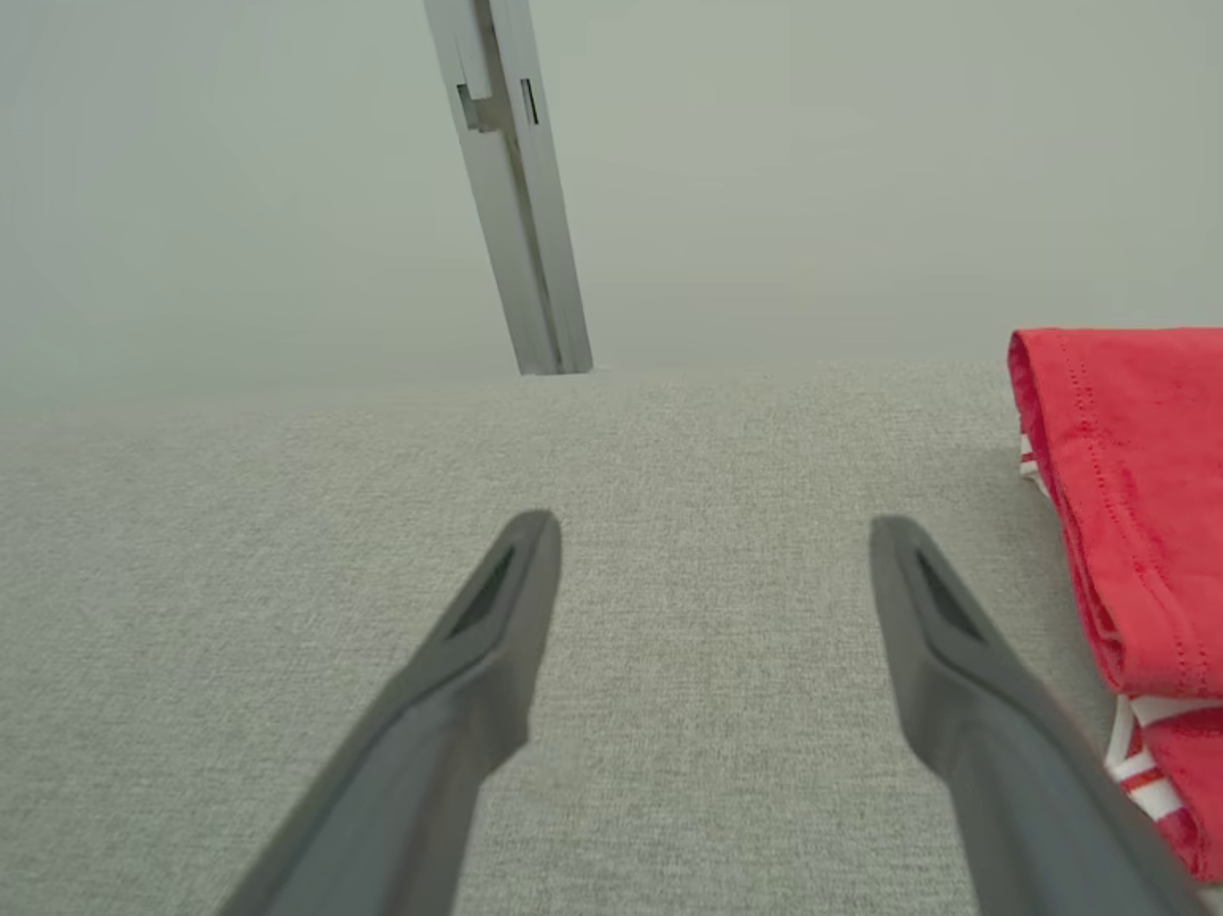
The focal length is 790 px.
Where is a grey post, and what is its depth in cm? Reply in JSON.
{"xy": [497, 142], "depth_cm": 67.6}
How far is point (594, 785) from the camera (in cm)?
21.7
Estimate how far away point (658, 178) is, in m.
0.681
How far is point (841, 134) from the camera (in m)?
0.652
